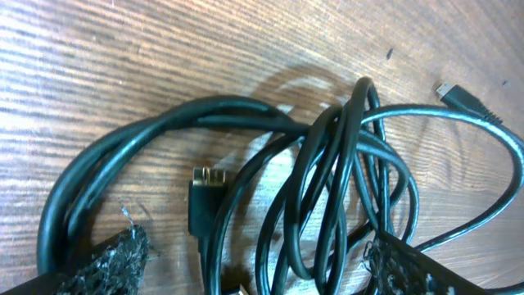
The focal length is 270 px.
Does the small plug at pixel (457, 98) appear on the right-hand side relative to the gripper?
Yes.
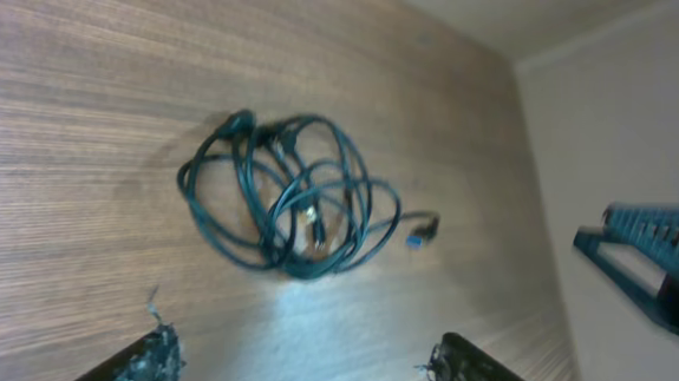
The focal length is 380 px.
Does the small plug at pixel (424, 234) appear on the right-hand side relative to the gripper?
Yes.
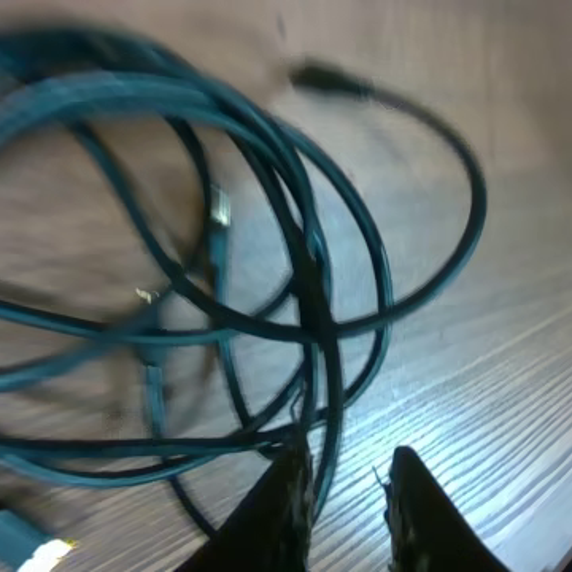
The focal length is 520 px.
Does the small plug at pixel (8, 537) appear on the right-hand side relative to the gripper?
No.
